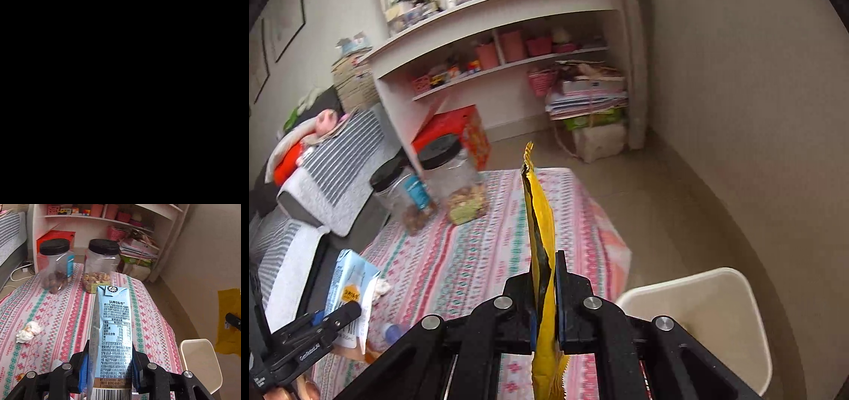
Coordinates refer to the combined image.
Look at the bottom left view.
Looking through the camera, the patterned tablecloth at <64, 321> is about 0.30 m away.
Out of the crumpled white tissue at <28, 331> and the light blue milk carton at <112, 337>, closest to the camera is the light blue milk carton.
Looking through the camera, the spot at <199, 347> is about 0.43 m away.
